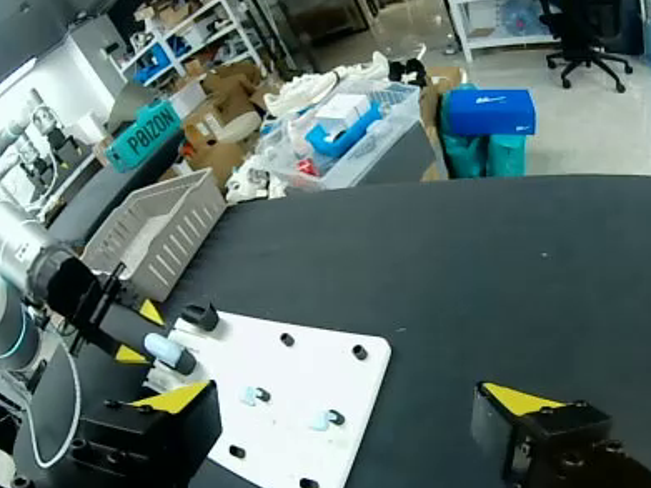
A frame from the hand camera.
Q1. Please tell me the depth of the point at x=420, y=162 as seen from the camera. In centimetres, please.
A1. About 83.7 cm.

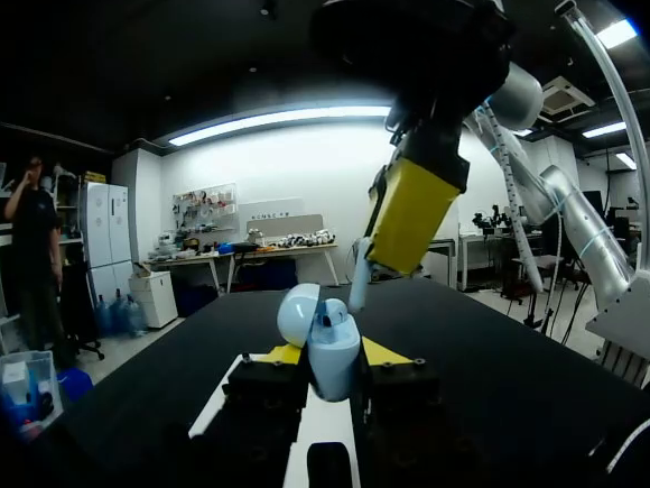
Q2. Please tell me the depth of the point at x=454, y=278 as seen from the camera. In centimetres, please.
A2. About 245.6 cm.

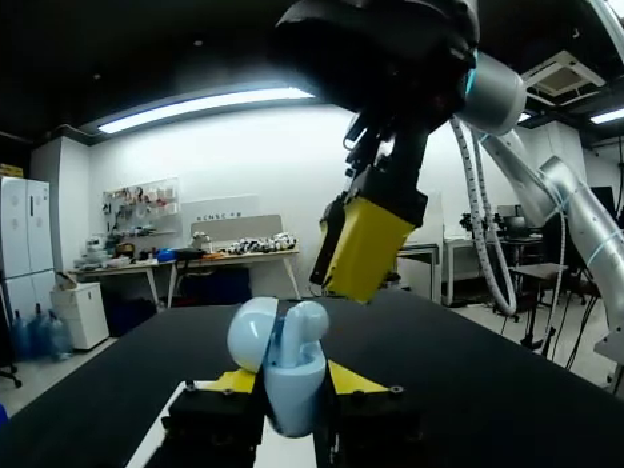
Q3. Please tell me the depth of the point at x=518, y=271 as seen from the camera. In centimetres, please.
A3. About 83.9 cm.

